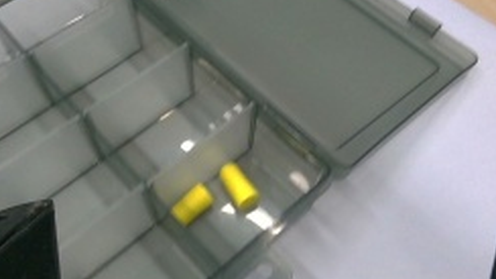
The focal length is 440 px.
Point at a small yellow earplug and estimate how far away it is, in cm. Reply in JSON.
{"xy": [242, 192], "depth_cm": 21.8}
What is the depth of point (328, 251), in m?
0.219
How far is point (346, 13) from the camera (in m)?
0.284
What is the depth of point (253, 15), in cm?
28.2
